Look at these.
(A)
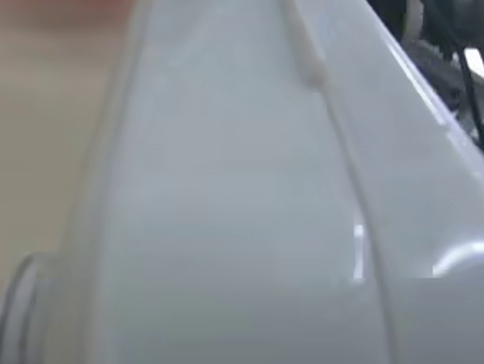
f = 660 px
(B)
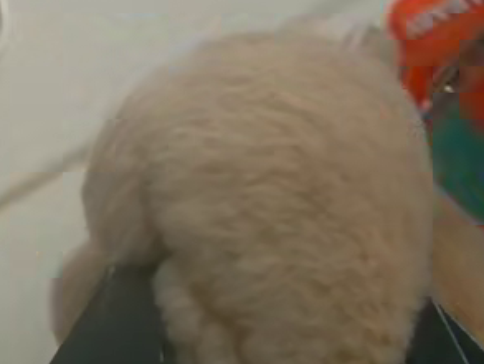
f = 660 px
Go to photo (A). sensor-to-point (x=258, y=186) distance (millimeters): 61
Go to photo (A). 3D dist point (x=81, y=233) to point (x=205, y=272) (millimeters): 13
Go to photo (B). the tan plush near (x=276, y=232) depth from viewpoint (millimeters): 66
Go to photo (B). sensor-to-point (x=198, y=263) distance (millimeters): 66
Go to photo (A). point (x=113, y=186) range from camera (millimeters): 61
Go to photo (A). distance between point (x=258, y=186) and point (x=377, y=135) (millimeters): 16
